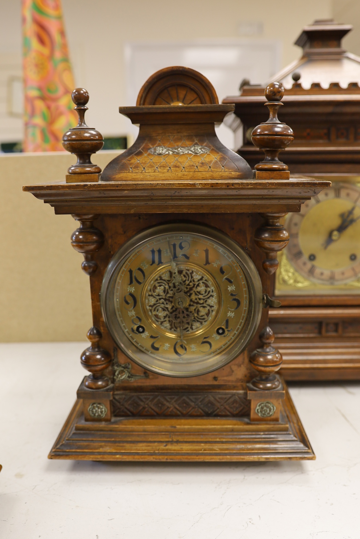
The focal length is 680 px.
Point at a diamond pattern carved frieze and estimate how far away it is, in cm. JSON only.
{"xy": [180, 404], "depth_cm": 76.1}
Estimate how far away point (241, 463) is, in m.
0.735
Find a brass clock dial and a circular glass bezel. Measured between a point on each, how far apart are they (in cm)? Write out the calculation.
Brass clock dial: at (182, 299), depth ≈ 73.4 cm
Circular glass bezel: at (183, 362), depth ≈ 74.8 cm
Offset across the image ≈ 7.1 cm
Depth offset = 74.8 − 73.4 = 1.4 cm
Distance = √(offset across the image² + depth offset²) = √(7.1² + 1.4²) = 7.2 cm
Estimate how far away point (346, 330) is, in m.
0.909
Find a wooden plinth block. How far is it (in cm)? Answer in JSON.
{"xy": [182, 438], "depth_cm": 73.0}
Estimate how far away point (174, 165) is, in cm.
71.3
